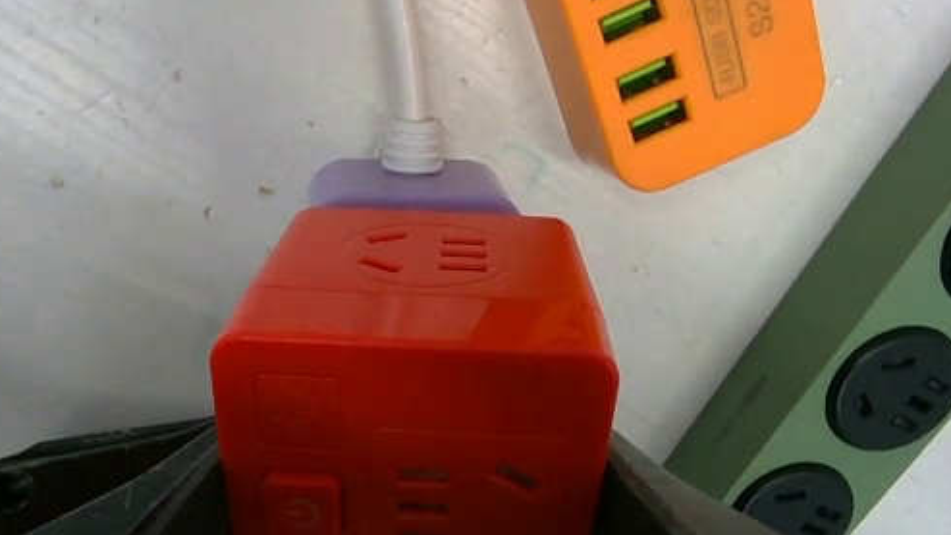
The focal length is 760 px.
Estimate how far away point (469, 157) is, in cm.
18.9
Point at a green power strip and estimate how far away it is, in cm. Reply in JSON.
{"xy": [897, 315], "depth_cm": 19.0}
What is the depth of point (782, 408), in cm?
20.2
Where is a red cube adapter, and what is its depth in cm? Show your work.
Pixel: (413, 373)
Edge pixels: (217, 413), (608, 434)
Apparent span = √((608 - 217)² + (434 - 413)²) = 392 px
True span ≈ 5.8 cm
Depth = focal length × true span / apparent span = 760 × 5.8 / 392 = 11.2 cm
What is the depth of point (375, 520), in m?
0.120
